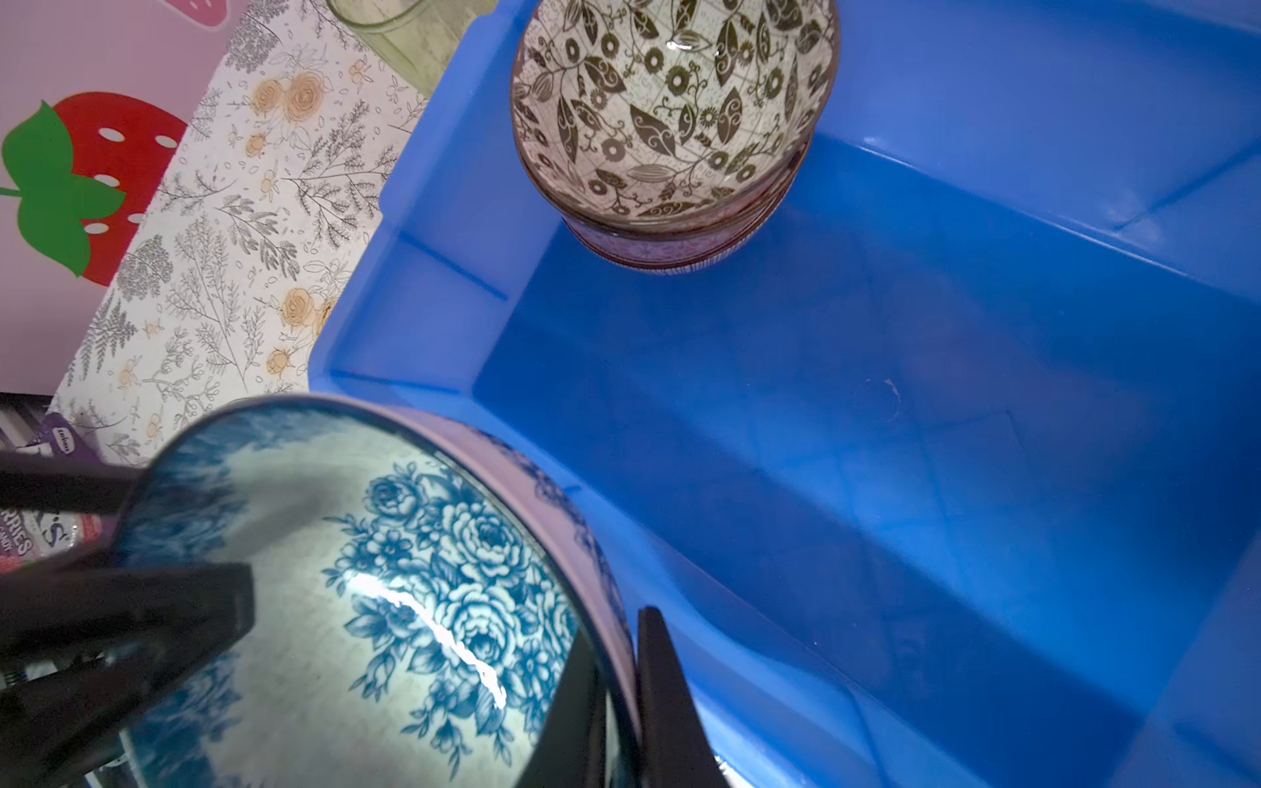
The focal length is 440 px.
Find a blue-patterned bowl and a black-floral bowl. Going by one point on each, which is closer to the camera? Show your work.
Blue-patterned bowl: pixel (381, 580), depth ~ 12.5 cm
Black-floral bowl: pixel (668, 102), depth ~ 21.0 cm
Compare the depths: 12.5 < 21.0
Closer to the camera: blue-patterned bowl
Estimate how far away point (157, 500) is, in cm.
10.1
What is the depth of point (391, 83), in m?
0.326
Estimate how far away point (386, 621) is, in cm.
12.6
